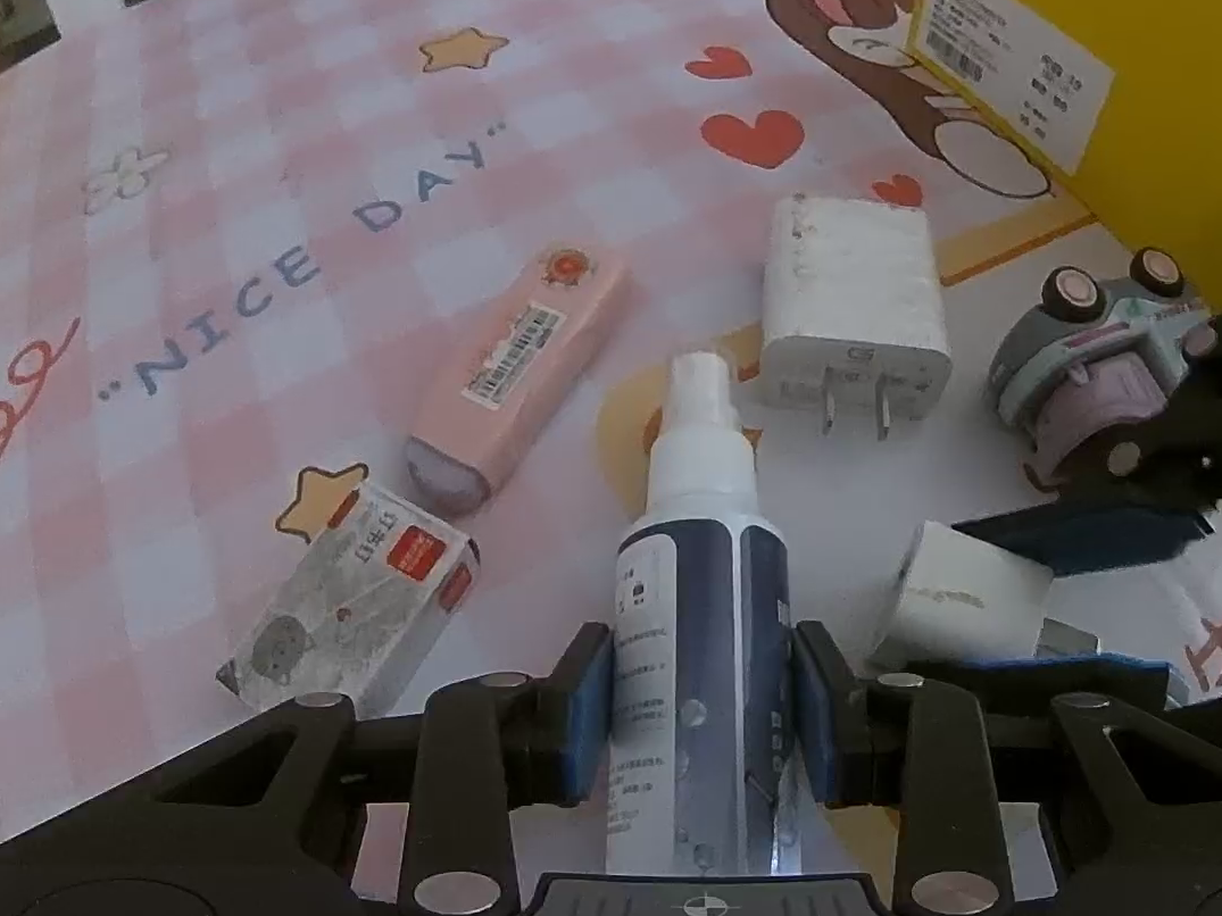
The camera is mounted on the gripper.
<question>Which side of the image centre has room free of the yellow cardboard box at pixel <1220, 77>, left or right?</question>
<answer>Left</answer>
<question>Reading the photo row by row from the bottom, which of the big white charger at pixel <856, 305> or the navy-and-white plastic spray bottle at pixel <703, 600> would you reach first?</question>
<answer>The navy-and-white plastic spray bottle</answer>
